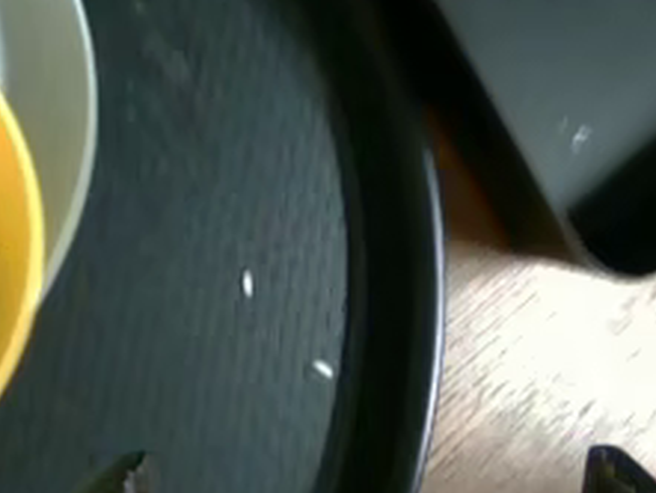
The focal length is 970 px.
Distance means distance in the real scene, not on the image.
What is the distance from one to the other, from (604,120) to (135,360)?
0.592 ft

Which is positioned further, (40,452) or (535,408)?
(535,408)

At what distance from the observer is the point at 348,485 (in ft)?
0.93

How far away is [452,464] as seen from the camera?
0.30 meters

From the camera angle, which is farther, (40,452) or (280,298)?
(280,298)

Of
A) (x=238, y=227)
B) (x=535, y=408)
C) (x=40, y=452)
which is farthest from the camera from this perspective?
(x=535, y=408)

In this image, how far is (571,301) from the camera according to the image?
0.32 metres

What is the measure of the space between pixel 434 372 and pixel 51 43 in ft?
0.46

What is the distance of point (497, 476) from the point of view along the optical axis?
1.010 feet

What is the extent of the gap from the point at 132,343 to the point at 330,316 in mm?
58

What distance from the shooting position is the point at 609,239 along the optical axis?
32.4cm

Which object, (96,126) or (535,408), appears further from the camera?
(535,408)

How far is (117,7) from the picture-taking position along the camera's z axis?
266 millimetres

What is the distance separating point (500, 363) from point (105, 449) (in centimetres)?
12.5

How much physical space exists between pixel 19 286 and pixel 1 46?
0.08 m

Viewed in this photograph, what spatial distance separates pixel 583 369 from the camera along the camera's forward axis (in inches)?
12.75

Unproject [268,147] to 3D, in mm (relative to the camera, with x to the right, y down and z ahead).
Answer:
(-17, -29, 282)

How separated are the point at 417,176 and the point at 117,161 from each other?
0.282ft

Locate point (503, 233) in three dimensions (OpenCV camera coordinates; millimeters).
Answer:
(57, -5, 314)

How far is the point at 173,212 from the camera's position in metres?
0.27

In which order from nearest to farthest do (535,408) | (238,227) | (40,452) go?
(40,452)
(238,227)
(535,408)

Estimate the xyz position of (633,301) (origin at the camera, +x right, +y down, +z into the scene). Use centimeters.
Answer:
(10.7, 1.9, 33.5)

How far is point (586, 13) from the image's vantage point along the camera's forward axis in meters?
0.33
